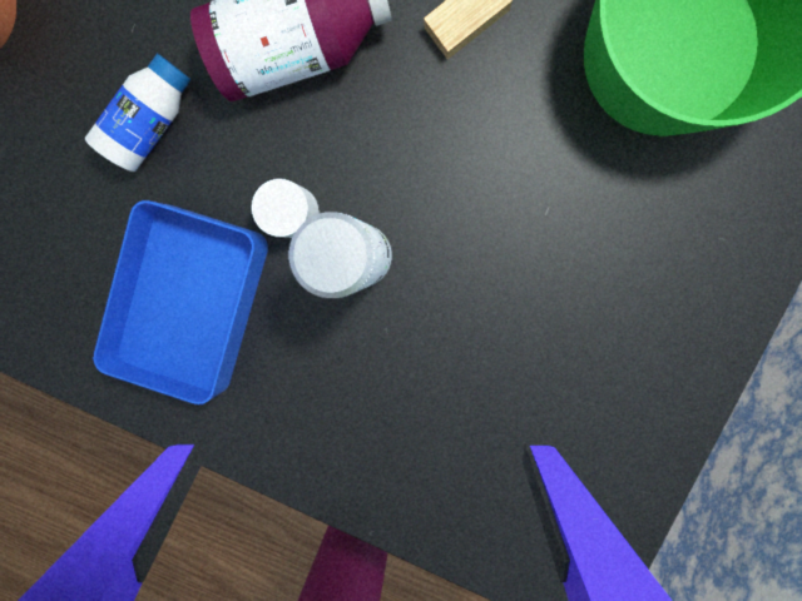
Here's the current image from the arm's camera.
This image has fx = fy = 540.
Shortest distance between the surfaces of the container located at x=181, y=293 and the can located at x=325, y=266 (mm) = 54
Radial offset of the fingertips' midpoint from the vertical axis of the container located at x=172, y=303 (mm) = 194
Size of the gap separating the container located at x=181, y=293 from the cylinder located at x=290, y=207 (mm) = 12
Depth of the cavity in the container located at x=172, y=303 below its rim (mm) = 34
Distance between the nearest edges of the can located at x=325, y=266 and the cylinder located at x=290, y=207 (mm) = 20
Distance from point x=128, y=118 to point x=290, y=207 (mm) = 144
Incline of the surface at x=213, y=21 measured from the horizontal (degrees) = 13
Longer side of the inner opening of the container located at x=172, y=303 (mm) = 144
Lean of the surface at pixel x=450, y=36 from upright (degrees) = 90
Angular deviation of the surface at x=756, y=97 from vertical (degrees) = 8
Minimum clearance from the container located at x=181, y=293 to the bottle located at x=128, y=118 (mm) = 30
